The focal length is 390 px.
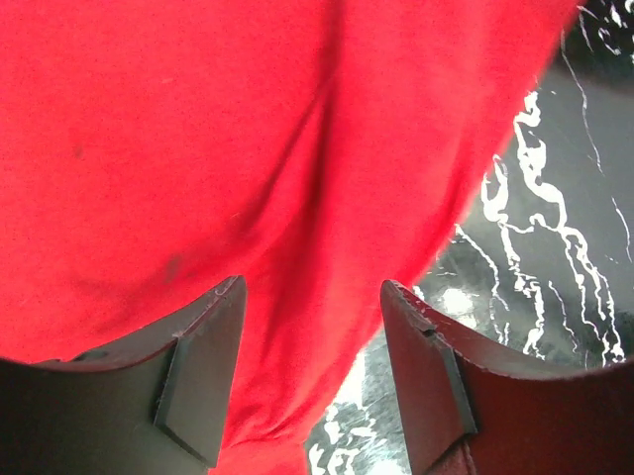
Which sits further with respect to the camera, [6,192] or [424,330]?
[6,192]

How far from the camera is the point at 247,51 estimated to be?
0.22 metres

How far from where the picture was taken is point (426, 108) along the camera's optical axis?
24.3 centimetres

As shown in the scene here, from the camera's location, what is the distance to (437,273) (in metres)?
0.26

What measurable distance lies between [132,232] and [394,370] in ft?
0.52

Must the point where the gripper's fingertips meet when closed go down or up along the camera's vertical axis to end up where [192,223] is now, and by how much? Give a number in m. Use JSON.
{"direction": "up", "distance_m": 0.029}

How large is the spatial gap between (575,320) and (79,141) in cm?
35.0

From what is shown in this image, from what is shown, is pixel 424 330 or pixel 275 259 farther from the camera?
pixel 275 259

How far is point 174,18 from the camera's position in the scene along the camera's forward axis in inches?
8.29

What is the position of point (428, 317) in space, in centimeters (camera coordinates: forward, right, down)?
(10.3, 2.9, 2.0)

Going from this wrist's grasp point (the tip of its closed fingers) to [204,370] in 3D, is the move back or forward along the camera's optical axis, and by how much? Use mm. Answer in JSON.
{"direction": "back", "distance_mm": 51}

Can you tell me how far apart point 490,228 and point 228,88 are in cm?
19.4

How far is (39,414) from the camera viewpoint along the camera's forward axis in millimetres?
45

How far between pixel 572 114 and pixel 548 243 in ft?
0.32

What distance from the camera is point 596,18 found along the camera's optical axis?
28.1 centimetres

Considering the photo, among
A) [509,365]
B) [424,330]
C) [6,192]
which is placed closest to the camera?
[509,365]

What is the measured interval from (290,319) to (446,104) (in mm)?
168

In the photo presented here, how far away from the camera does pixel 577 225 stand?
285 mm

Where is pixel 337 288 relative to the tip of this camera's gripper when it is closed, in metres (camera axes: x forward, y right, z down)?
(0.082, 0.013, 0.009)

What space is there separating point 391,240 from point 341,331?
0.06m

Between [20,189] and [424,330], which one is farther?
[20,189]

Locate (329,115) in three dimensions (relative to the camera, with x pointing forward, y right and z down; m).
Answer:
(0.226, 0.006, -0.074)

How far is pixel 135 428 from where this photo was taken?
0.205 feet

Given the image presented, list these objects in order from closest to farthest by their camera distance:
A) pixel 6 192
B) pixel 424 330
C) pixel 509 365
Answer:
pixel 509 365 → pixel 424 330 → pixel 6 192

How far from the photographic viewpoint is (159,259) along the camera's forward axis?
21.3 cm

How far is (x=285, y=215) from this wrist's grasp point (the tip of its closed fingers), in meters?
0.08

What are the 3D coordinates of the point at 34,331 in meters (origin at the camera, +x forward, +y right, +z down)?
(0.201, -0.149, 0.047)
